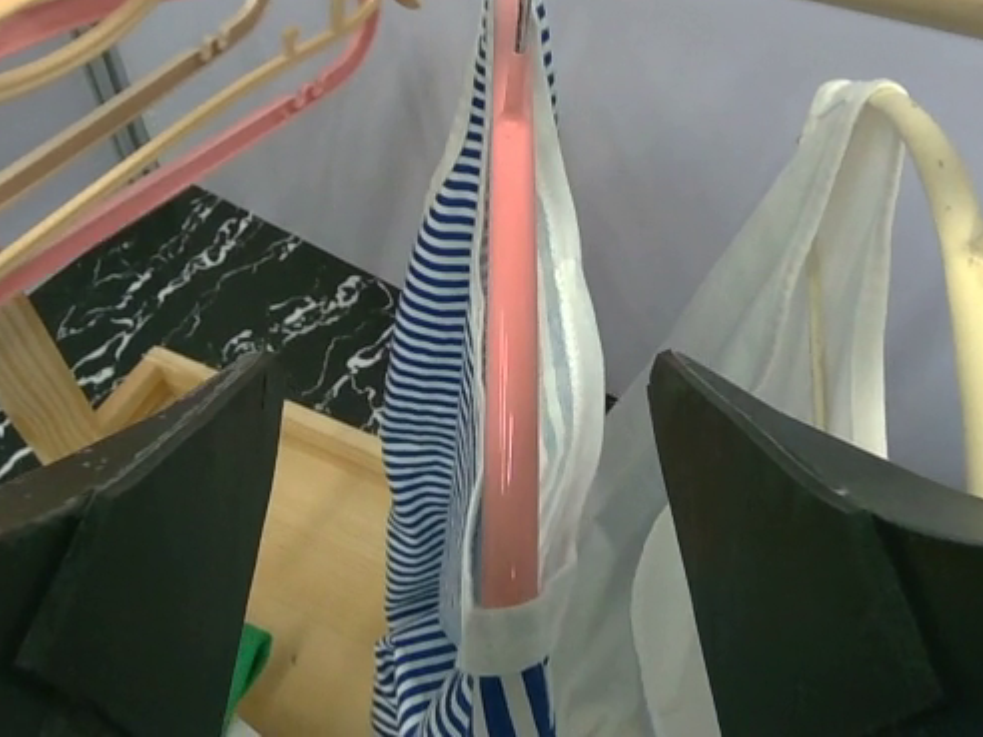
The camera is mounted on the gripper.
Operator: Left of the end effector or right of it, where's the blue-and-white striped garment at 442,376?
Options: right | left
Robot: left
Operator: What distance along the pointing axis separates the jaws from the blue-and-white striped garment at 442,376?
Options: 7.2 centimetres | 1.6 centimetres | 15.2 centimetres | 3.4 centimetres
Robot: 15.2 centimetres
